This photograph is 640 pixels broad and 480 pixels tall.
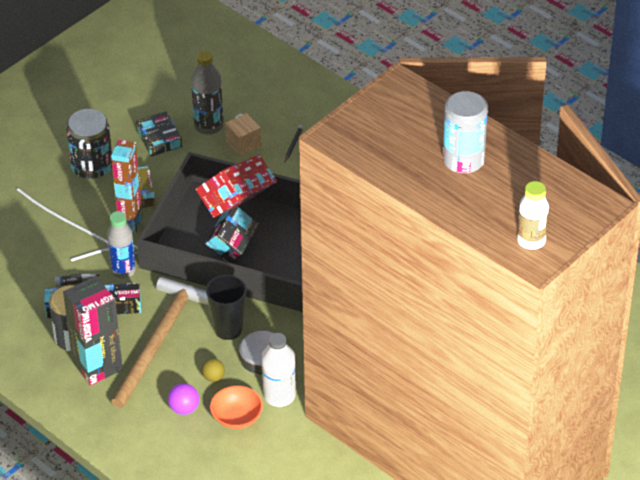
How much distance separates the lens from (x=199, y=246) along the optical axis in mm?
4562

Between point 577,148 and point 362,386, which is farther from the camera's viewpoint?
point 362,386

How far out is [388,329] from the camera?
3898mm

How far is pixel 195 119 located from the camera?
4770 mm

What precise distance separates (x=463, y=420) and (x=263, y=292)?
0.68 meters

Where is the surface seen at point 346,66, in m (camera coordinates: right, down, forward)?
(0.071, -0.467, 6.312)

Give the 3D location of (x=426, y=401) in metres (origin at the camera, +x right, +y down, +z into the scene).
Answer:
(0.179, 0.271, 3.944)

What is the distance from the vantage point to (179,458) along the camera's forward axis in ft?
13.80

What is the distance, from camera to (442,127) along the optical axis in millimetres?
3776

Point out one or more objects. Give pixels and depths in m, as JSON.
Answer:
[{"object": "hammer", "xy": [158, 333], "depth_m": 4.379}, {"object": "marker", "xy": [73, 279], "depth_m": 4.490}]

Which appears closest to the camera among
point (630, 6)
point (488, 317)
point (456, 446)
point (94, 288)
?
point (488, 317)

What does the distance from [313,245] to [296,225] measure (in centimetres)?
68.7

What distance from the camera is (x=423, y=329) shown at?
3.82 metres

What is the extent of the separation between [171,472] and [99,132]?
2.551ft

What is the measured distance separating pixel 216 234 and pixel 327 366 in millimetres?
492

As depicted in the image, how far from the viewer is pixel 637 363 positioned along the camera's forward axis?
4352 millimetres

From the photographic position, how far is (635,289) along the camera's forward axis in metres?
4.48

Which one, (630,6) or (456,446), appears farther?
(630,6)
